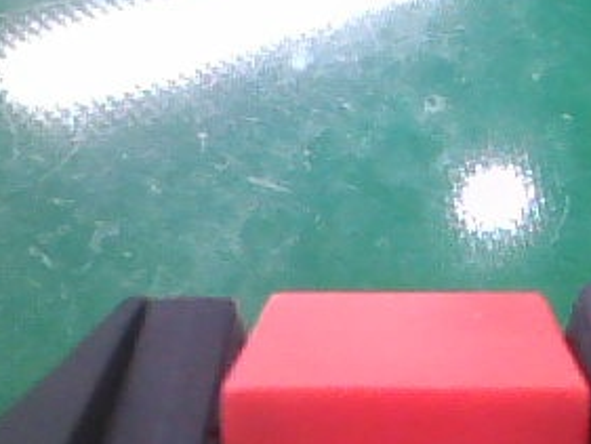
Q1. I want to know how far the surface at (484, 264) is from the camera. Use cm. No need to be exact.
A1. about 35 cm

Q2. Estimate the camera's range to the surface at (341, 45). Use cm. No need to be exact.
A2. about 38 cm

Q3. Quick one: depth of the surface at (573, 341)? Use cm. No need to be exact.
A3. about 10 cm

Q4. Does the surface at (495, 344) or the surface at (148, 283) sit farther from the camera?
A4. the surface at (148, 283)

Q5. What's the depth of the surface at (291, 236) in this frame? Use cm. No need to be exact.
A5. about 36 cm

